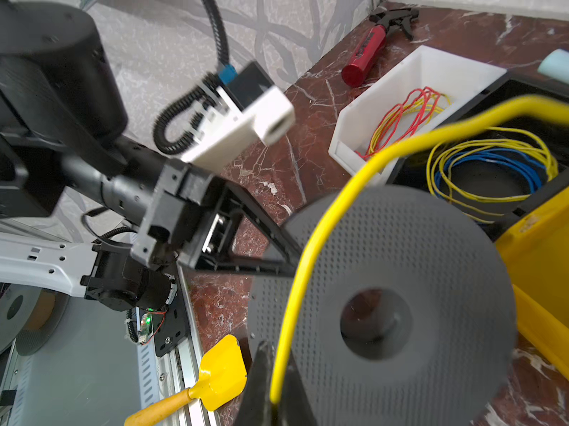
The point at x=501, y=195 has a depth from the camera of 0.297 m.
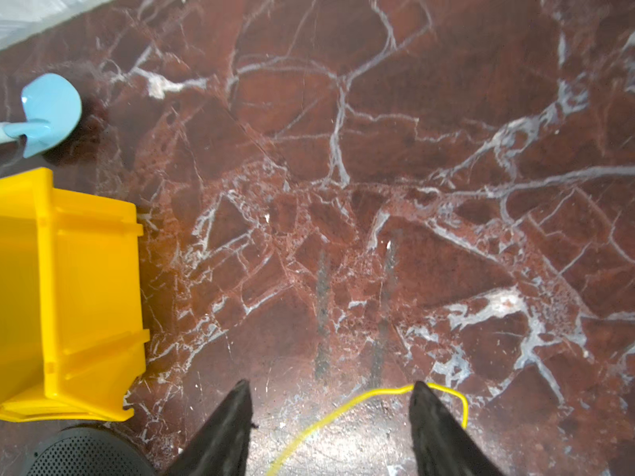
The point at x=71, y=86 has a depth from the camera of 0.268 m.
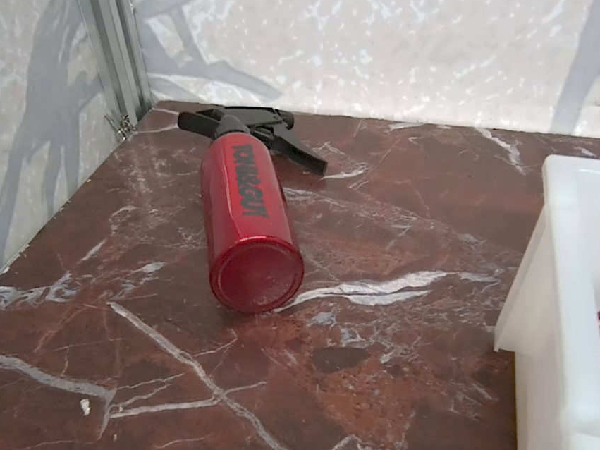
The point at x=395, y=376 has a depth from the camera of 0.219 m.
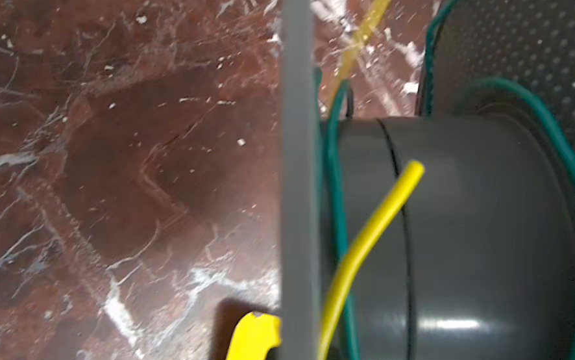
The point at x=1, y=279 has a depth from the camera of 0.288 m.
